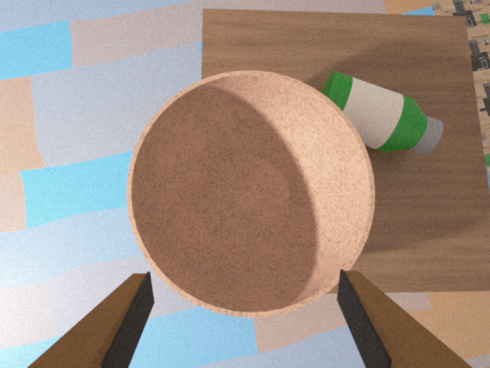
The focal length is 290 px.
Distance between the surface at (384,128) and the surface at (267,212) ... 0.114m
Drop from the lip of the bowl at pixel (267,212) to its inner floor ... 0.075m
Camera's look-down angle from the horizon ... 81°
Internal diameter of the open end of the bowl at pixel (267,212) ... 0.144m
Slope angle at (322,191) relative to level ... 58°
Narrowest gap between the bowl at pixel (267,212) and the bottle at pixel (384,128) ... 0.015m
